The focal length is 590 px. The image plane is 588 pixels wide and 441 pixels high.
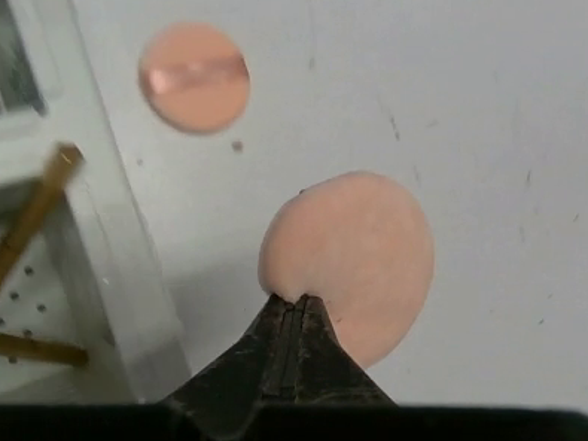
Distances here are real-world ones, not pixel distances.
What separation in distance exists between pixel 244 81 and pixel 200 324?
137mm

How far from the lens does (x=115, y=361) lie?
0.590 ft

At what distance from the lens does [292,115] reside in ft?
1.158

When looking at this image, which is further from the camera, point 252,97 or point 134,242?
point 252,97

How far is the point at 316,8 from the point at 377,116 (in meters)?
0.077

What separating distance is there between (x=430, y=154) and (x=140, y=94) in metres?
0.195

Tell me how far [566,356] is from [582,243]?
92mm

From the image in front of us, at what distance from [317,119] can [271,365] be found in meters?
0.279

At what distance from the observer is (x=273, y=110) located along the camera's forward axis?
0.348 metres

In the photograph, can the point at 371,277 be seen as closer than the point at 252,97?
Yes

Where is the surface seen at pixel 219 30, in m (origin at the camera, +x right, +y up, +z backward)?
(-0.041, 0.105, -0.329)

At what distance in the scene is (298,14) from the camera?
36.0 cm

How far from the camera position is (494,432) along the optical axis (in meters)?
0.032

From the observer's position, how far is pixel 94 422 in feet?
0.111

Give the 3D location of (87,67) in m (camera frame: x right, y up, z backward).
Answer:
(-0.062, 0.046, -0.178)

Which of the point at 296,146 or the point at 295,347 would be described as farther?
the point at 296,146

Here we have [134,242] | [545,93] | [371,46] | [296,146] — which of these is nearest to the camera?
[134,242]

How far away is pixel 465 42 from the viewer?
421 millimetres

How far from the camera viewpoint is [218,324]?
32.2cm

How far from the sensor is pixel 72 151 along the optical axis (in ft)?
0.541

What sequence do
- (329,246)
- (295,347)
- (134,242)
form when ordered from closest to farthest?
(295,347) → (329,246) → (134,242)

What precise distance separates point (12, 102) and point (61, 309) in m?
0.093

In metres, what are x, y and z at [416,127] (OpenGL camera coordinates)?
(0.083, 0.063, -0.394)
